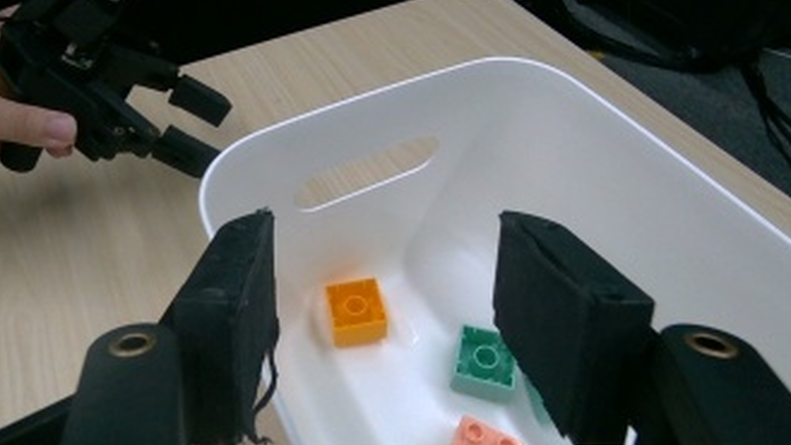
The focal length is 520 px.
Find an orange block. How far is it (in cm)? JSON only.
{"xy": [354, 297], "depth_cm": 30.5}
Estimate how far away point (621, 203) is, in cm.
24.0
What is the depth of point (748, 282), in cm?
20.0
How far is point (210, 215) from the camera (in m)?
0.192
